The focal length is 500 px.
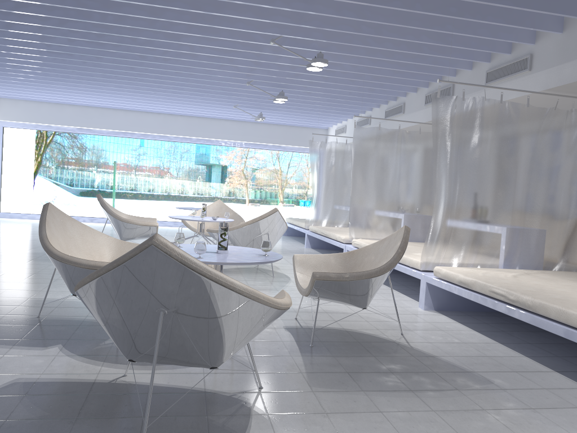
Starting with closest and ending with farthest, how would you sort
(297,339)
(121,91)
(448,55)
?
1. (297,339)
2. (448,55)
3. (121,91)

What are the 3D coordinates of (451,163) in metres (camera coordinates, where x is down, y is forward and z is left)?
(-0.46, 4.29, -1.40)

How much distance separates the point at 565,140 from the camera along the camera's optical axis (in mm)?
4538

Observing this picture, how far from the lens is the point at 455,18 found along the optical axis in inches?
176

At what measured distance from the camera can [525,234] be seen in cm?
456

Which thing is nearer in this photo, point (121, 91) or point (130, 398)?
point (130, 398)

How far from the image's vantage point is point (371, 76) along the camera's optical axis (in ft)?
21.4

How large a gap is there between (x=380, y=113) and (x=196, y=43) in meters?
3.89

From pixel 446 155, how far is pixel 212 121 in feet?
24.7

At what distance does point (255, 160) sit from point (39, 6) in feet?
27.6

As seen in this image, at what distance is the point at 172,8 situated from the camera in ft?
14.2

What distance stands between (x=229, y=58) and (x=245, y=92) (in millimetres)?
1796

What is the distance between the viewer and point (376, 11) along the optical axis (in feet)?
14.2

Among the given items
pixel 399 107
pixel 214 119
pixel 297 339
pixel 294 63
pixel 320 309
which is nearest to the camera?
pixel 297 339

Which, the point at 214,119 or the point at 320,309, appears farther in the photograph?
the point at 214,119

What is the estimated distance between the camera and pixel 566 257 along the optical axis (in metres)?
4.61

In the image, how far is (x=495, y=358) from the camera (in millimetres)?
3058

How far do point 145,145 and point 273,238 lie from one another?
25.7ft

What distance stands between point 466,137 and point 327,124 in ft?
22.7

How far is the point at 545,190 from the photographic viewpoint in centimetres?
451

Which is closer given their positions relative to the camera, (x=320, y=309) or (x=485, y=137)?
(x=320, y=309)

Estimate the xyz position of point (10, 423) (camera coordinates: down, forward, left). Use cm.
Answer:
(77, 186, 104)

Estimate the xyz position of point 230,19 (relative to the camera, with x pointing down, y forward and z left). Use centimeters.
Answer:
(-188, 476, 55)
